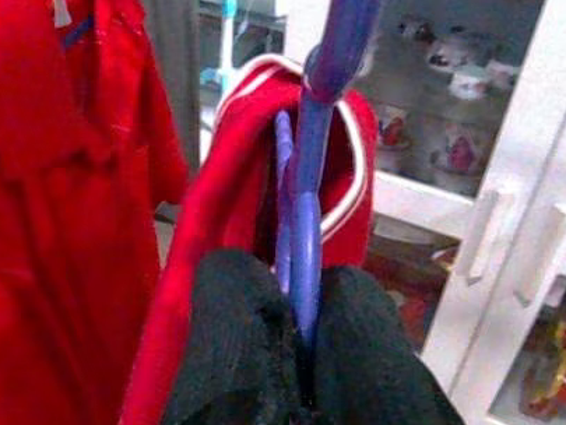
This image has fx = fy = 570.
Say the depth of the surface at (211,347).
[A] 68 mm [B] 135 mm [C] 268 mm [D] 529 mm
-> [A]
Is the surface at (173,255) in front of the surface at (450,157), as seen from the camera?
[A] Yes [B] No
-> [A]
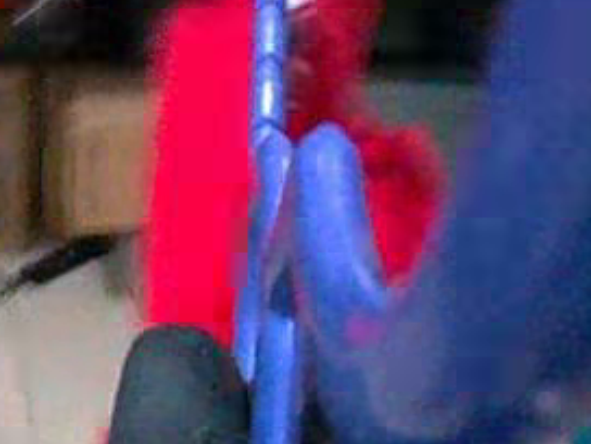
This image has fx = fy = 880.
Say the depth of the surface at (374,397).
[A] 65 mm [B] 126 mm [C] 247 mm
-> [A]
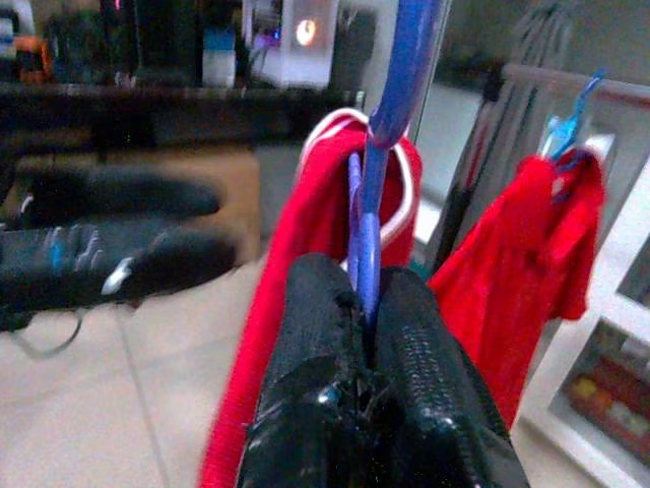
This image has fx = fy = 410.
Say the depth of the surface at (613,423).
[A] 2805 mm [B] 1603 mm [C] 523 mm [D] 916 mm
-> [D]
